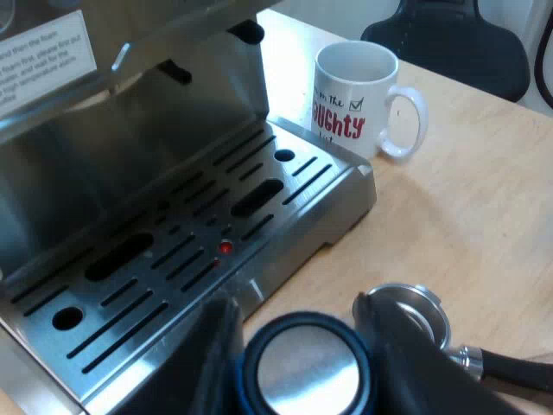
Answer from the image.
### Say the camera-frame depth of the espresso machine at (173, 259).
The espresso machine at (173, 259) sits about 38.0 cm away.

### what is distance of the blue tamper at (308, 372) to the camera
Close to 9.3 cm.

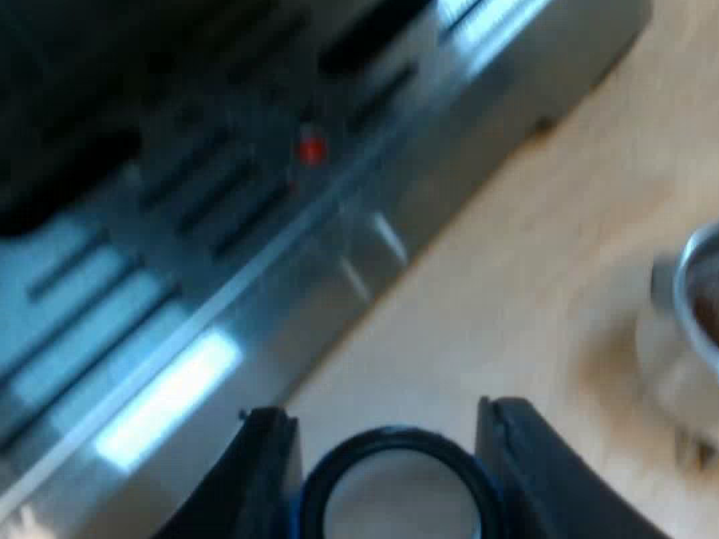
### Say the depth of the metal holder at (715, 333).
The metal holder at (715, 333) sits about 21.8 cm away.

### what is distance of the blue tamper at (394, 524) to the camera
Close to 9.3 cm.

